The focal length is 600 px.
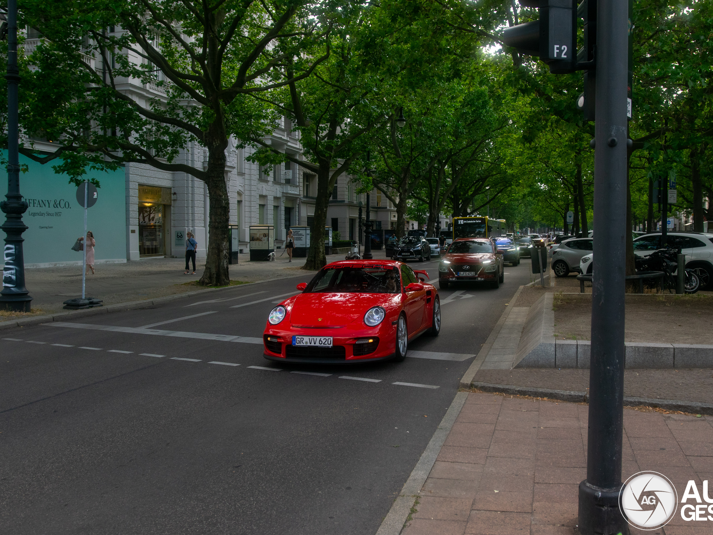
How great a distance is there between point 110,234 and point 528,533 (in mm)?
28202

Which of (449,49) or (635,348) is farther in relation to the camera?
(449,49)

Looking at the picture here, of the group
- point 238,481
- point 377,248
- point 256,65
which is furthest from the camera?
point 377,248

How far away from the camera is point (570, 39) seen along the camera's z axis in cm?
314

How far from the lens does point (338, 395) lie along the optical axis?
244 inches

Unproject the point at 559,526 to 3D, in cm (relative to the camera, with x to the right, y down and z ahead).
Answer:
(112, 142, 325)

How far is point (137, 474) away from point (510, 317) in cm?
859

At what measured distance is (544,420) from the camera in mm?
5274

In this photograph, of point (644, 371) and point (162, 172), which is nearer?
point (644, 371)

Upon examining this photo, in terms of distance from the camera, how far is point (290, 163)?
51.1m

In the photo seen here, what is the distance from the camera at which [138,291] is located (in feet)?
55.8

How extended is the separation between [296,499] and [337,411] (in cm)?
190

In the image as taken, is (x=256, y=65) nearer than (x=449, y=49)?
No

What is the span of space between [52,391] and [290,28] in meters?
15.0

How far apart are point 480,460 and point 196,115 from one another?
18730mm

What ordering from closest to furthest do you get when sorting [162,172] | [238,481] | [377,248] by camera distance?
1. [238,481]
2. [162,172]
3. [377,248]

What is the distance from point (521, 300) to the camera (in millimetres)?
13977

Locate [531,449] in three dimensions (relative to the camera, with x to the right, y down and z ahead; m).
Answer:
(1.34, 1.40, 4.55)

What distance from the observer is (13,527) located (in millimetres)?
3348

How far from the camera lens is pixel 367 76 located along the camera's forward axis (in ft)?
67.9

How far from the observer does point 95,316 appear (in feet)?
42.2

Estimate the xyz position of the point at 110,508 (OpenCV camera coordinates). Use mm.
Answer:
(-1483, 1453, 3615)

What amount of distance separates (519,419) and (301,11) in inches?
571
